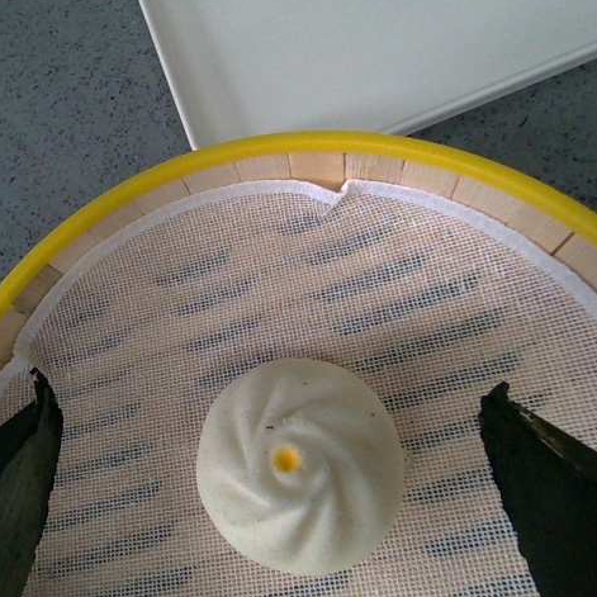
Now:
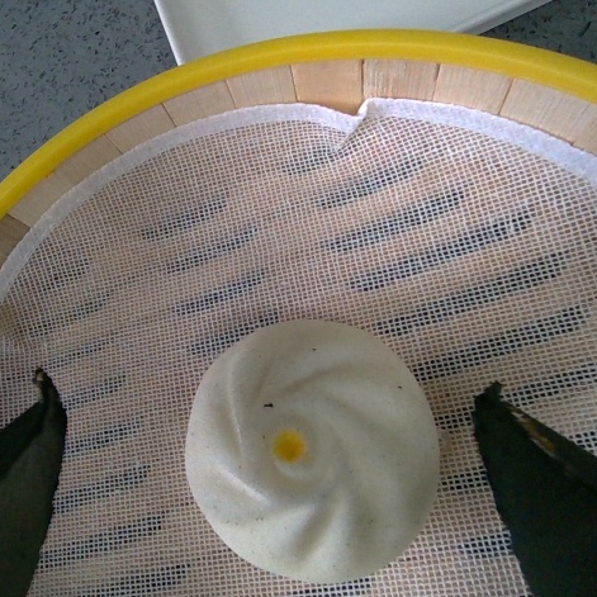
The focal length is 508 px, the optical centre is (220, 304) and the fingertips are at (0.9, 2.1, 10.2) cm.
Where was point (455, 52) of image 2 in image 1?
[416, 153]
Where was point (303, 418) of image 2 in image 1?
[297, 438]
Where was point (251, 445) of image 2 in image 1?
[255, 459]
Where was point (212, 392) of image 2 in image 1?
[221, 416]
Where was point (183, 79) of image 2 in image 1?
[200, 160]
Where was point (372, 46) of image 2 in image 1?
[352, 144]
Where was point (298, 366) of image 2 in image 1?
[293, 396]
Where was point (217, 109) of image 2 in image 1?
[225, 182]
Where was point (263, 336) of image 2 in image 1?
[263, 371]
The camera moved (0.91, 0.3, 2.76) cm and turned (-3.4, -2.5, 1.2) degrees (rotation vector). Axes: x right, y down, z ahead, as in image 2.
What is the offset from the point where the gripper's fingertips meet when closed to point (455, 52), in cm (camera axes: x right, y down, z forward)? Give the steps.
In image 1: (416, 153)
Lens distortion: small
Without the rotation = (416, 153) rotated by (3.4, 2.5, -1.2) degrees = (443, 112)
Disparity in y = 112 − 52 = 60 px
Pixels from centre = 112 − 304 = -192 px
Depth = (focal length × move down − pixels from centre × move ahead) ÷ disparity = (508 × 0.3 − (-192) × 2.76) ÷ 60 = (152.4 − (-529.92)) ÷ 60 = 682.32 ÷ 60 = 11.4 cm
Right of the camera = (x − centre x) × depth ÷ focal length = (455 − 220) × 11.4 ÷ 508 = 5.3 cm
Down from the camera = (y − centre y) × depth ÷ focal length = (52 − 304) × 11.4 ÷ 508 = -5.7 cm
From the fingertips = (right, down, depth) − fingertips = (5.3, -5.7, 11.4) − (0.9, 2.1, 10.2) = (4.4, -7.8, 1.2) cm
If I closed now, would that point be between the fingertips? no
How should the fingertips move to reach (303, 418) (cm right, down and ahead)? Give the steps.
In image 1: (297, 438)
Lens distortion: small
Without the rotation = (297, 438) rotated by (3.4, 2.5, -1.2) degrees = (321, 405)
Disparity in x = 321 − 303 = 18 px
Pixels from centre = 321 − 220 = 101 px
Depth = (focal length × move right − pixels from centre × move ahead) ÷ disparity = (508 × 0.91 − 101 × 2.76) ÷ 18 = (462.28 − 278.76) ÷ 18 = 183.52 ÷ 18 = 10.2 cm
Right of the camera = (x − centre x) × depth ÷ focal length = (303 − 220) × 10.2 ÷ 508 = 1.7 cm
Down from the camera = (y − centre y) × depth ÷ focal length = (418 − 304) × 10.2 ÷ 508 = 2.3 cm
From the fingertips = (right, down, depth) − fingertips = (1.7, 2.3, 10.2) − (0.9, 2.1, 10.2) = (0.8, 0.2, 0.0) cm
If I closed now, would that point be between the fingertips? yes
